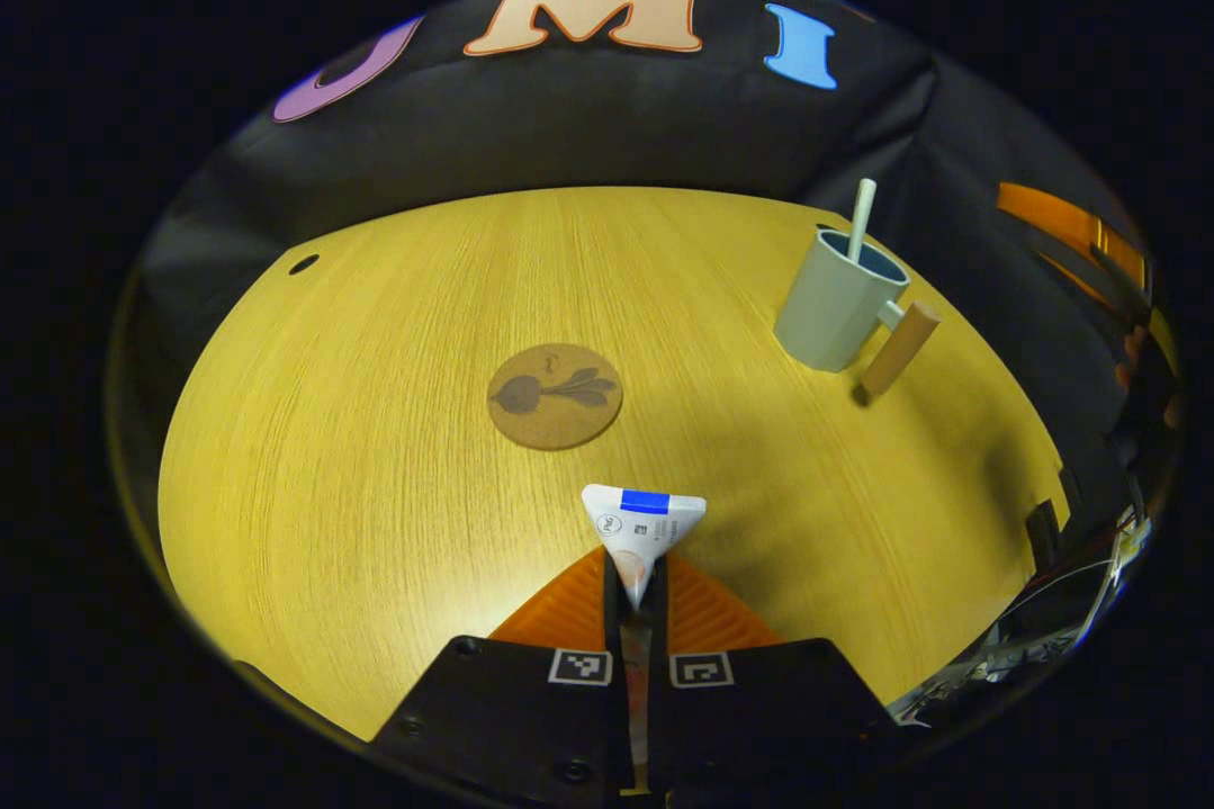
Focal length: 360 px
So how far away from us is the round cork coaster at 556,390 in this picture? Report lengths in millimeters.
Roughly 222 mm.
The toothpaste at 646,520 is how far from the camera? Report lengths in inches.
Roughly 5.1 in.
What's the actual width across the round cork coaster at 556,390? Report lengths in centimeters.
Roughly 8.7 cm.
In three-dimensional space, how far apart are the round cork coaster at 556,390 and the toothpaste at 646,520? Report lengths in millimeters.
Roughly 123 mm.
